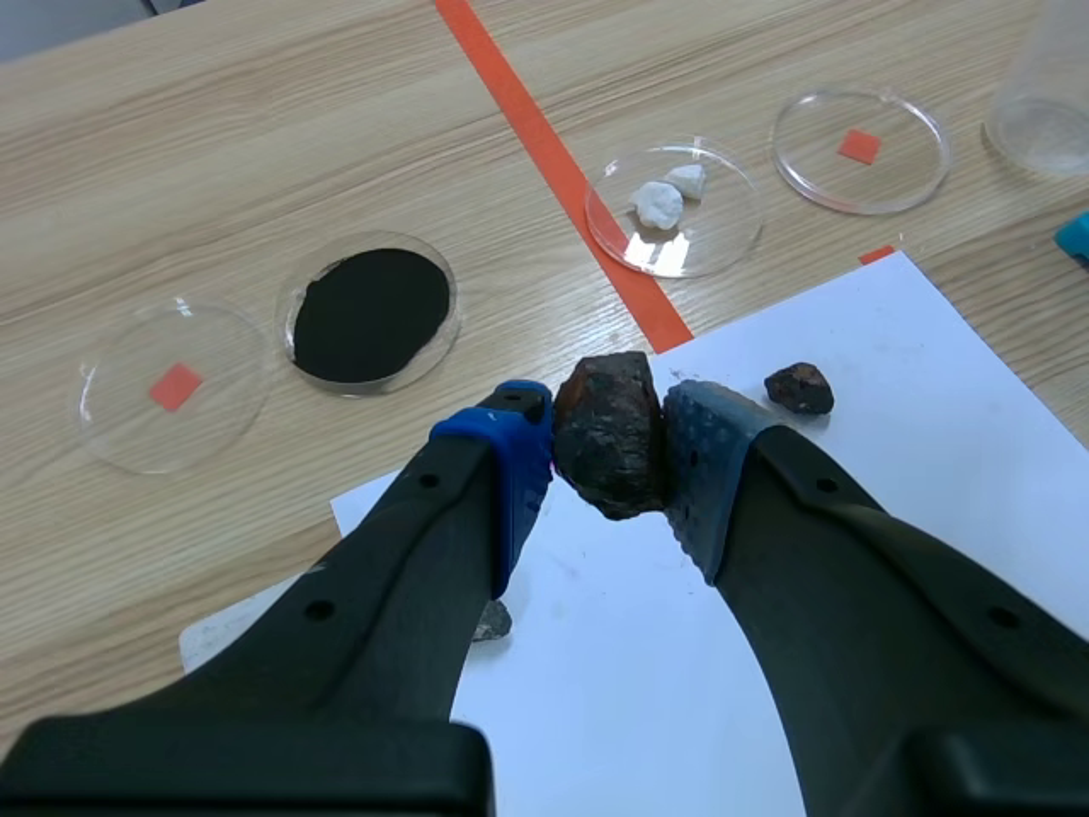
need width of the brown stone
Reply in plain English.
Answer: Best guess: 0.9 in.
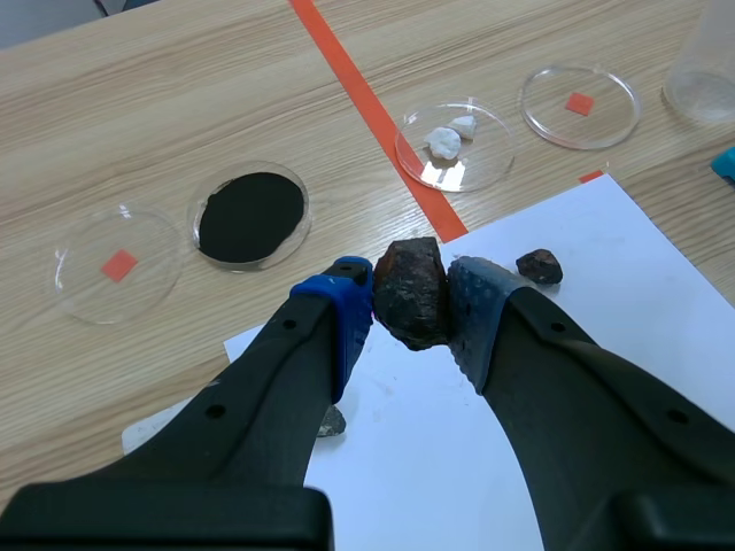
need width of the mineral
Reply in plain English.
Answer: Best guess: 0.9 in.
